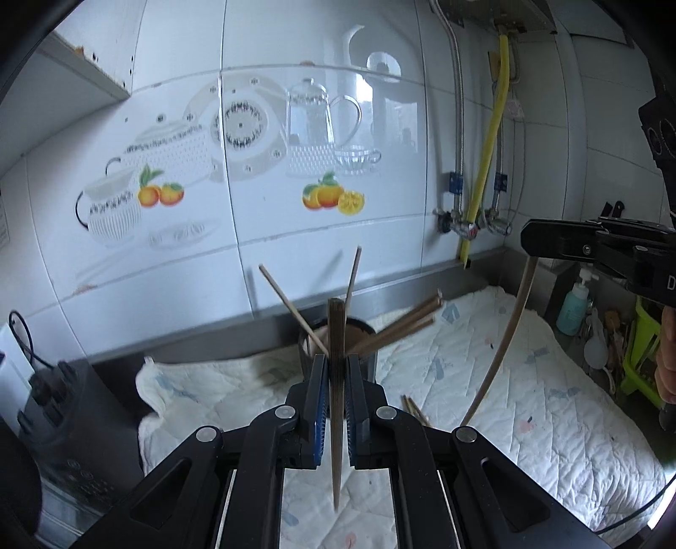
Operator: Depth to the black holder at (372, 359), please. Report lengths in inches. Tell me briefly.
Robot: 12.8 in, roughly.
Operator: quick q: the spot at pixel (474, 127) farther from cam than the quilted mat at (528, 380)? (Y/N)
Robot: Y
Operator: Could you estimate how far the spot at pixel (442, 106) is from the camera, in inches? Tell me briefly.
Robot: 14.3 in, roughly.
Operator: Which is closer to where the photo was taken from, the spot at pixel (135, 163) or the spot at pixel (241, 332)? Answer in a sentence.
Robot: The spot at pixel (135, 163) is closer to the camera.
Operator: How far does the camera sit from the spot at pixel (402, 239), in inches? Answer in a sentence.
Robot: I'd say 18.1 in.
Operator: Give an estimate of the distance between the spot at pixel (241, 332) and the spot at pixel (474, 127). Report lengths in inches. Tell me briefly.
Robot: Roughly 23.4 in.
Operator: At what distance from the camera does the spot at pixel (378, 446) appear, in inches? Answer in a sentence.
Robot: I'd estimate 2.7 in.
